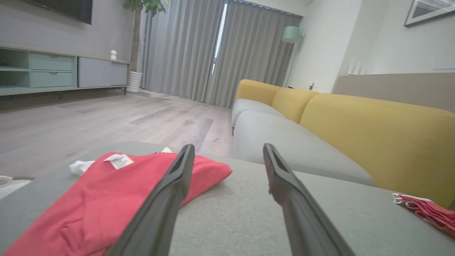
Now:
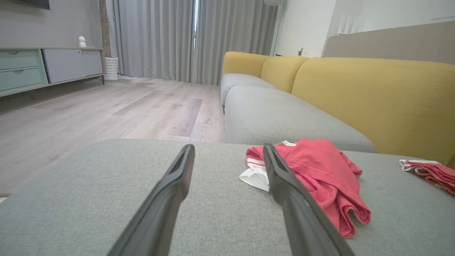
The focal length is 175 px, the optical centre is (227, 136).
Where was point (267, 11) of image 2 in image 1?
[283, 47]
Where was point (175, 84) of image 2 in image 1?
[190, 103]
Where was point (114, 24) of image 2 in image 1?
[144, 43]
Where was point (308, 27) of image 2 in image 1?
[320, 65]
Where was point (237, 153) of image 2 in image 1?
[241, 166]
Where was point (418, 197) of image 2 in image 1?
[404, 226]
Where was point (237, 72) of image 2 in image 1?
[250, 98]
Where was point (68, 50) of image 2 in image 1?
[100, 61]
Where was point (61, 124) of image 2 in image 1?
[82, 125]
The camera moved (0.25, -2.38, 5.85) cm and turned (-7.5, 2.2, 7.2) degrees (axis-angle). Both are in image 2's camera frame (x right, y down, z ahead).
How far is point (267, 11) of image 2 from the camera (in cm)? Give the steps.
Match in image 1: (283, 47)
Lens distortion: small
Without the rotation = (283, 47) rotated by (7.5, -2.2, -7.2) degrees = (266, 11)
Parallax in x = 266 - 267 = -1 px, too small to triangulate
Estimated depth ≈ 316.4 cm
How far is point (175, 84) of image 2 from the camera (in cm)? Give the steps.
Match in image 1: (190, 103)
Lens distortion: small
Without the rotation = (190, 103) rotated by (7.5, -2.2, -7.2) degrees = (176, 84)
Parallax in x = 176 - 175 = 1 px, too small to triangulate
Estimated depth ≈ 306.7 cm
